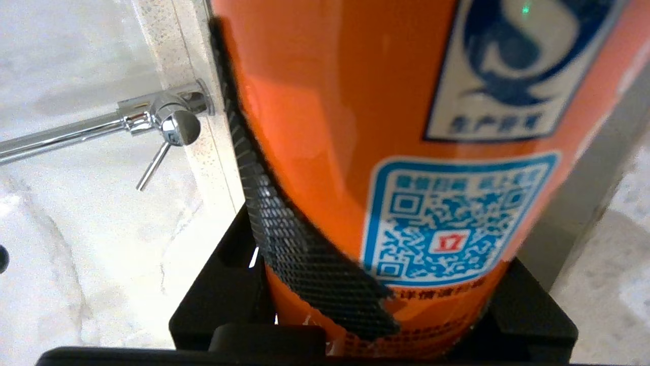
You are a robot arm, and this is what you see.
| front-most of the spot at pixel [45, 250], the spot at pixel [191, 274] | The spot at pixel [45, 250] |
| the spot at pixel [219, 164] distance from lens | 564 millimeters |
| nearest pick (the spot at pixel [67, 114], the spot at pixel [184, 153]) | The spot at pixel [67, 114] |
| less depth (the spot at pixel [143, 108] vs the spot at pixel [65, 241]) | The spot at pixel [143, 108] |
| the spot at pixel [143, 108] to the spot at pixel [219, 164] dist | 175 millimeters |
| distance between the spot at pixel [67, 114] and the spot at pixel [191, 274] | 359 millimeters |
